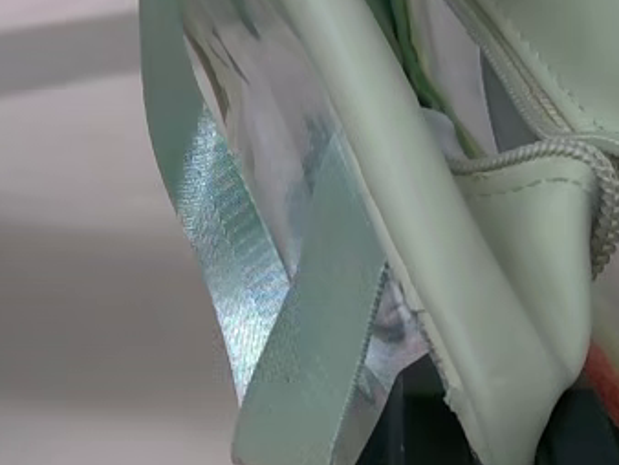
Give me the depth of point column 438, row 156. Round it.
8 cm
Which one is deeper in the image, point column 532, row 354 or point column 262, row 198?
point column 262, row 198
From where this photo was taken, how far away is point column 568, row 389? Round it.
7 cm
